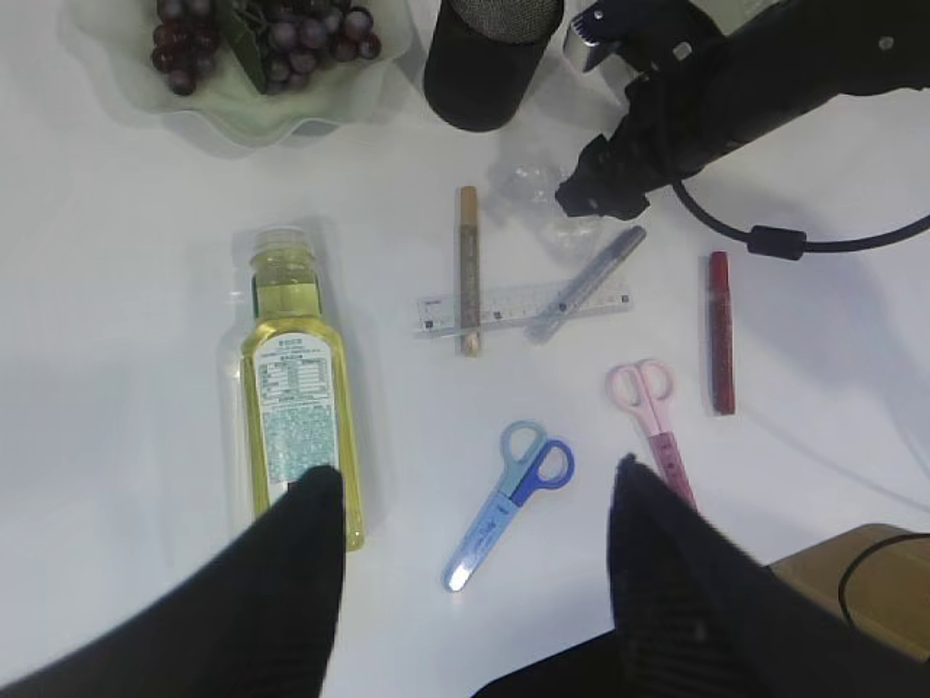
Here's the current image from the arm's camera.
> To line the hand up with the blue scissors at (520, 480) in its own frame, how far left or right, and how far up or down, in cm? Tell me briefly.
It's 3 centimeters to the right and 20 centimeters down.
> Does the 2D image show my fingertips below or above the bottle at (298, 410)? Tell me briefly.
The fingertips appear below the bottle at (298, 410) in the 2D image.
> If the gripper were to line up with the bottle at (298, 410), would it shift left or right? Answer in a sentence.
The lateral correction needed for the bottle at (298, 410) is to the left.
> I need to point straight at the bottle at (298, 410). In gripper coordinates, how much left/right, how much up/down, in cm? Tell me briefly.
Go 10 centimeters to the left and 12 centimeters down.
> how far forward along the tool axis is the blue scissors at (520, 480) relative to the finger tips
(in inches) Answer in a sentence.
Along where the gripper points, the separation between its tips and the blue scissors at (520, 480) is 12 inches.
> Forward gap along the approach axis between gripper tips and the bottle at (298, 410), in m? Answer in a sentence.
The gripper's remaining advance to be level with the bottle at (298, 410) is 0.26 meters.
